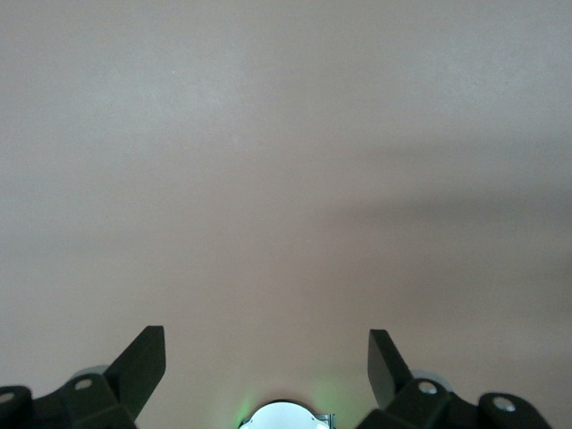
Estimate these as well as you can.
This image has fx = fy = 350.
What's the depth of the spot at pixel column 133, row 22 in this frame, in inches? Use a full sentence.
Seen from the camera, the spot at pixel column 133, row 22 lies at a depth of 20.2in.
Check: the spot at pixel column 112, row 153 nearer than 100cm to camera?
yes
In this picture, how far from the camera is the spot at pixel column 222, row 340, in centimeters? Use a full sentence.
The spot at pixel column 222, row 340 is at a depth of 66.1cm.
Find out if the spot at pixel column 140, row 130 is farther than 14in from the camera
yes
